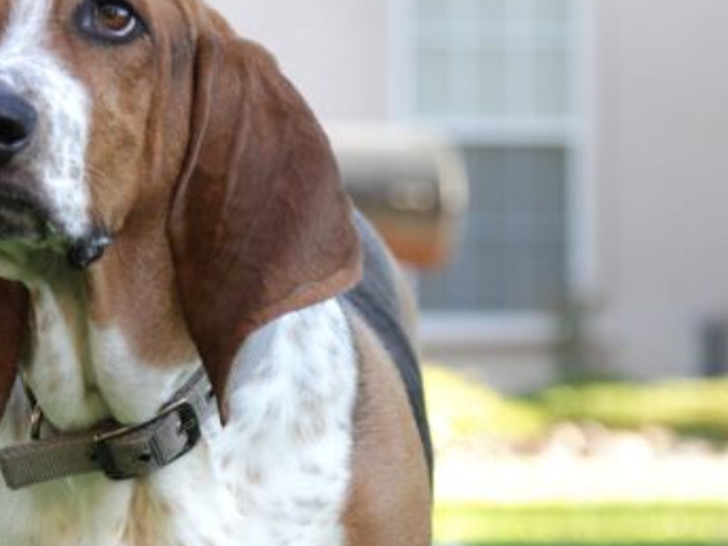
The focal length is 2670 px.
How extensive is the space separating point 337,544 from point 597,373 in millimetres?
13334

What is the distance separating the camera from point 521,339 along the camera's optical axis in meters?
16.6

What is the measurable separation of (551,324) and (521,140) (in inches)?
46.0

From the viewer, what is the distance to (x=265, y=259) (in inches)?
122

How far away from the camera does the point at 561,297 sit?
16.5 meters

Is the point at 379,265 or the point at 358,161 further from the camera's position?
the point at 358,161

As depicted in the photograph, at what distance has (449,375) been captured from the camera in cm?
1529

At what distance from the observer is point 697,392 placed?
1487 centimetres

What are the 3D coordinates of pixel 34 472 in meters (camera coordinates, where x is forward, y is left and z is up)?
(3.19, 0.39, -0.24)

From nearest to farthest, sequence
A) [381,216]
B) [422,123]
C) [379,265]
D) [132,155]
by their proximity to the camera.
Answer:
[132,155] < [379,265] < [381,216] < [422,123]

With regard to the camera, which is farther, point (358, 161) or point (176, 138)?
point (358, 161)

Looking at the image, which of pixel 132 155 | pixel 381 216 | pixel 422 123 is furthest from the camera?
pixel 422 123

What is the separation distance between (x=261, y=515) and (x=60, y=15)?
650 mm

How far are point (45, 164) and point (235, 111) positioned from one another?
1.00 ft

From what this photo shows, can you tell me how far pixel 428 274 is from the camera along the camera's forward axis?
16.6 meters

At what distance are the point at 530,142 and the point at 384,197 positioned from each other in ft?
15.7

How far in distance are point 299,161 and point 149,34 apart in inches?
9.4

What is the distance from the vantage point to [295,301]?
10.2 feet

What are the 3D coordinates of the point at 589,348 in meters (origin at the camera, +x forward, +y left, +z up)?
(16.53, -1.40, -0.47)

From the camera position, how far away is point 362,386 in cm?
340

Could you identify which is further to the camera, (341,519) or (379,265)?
(379,265)

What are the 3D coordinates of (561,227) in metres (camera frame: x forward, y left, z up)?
(16.83, -1.25, 0.29)

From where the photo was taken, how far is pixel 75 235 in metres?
2.95
